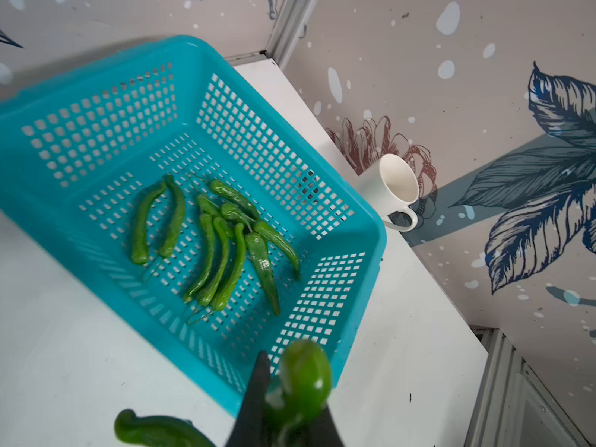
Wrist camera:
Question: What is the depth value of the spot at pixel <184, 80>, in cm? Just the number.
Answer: 31.0

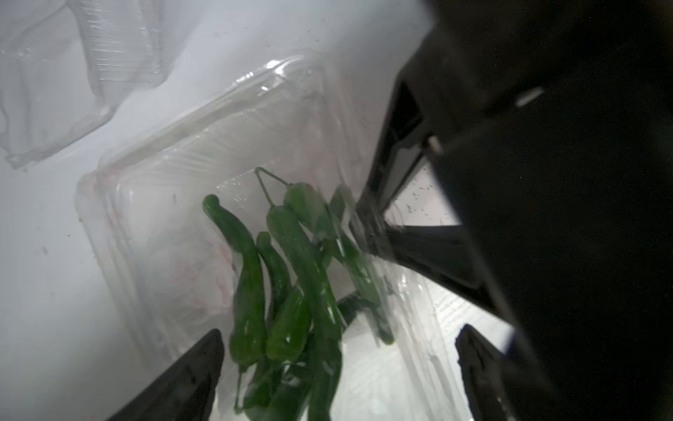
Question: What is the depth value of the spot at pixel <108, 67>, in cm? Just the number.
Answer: 26.5

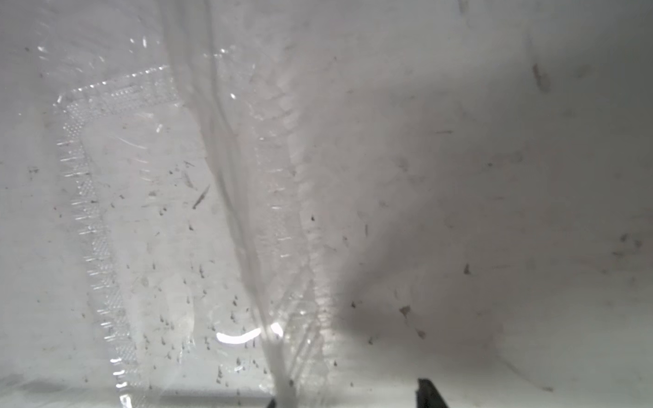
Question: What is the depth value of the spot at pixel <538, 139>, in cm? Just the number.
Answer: 8.8

